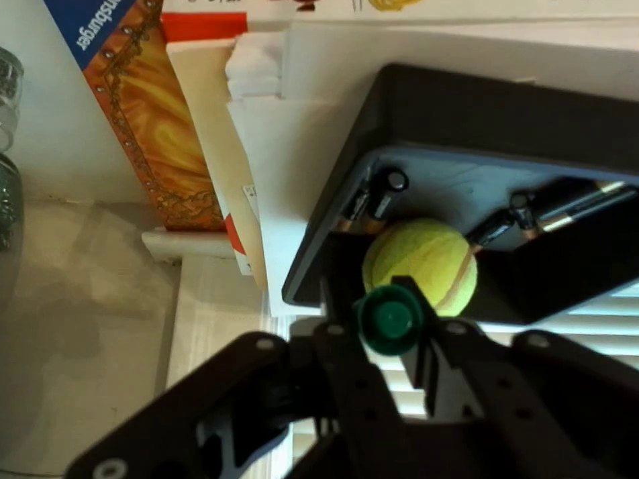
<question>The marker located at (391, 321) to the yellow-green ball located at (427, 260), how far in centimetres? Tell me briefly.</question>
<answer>About 12.9 centimeters, straight-line.</answer>
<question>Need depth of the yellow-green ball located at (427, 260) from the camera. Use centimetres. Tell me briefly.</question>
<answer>Its depth is about 26.8 centimeters.</answer>
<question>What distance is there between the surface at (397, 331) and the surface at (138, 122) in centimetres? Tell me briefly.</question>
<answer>Somewhere around 24.7 centimeters.</answer>
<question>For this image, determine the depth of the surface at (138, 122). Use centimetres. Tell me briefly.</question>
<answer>That's 31.7 centimeters.</answer>
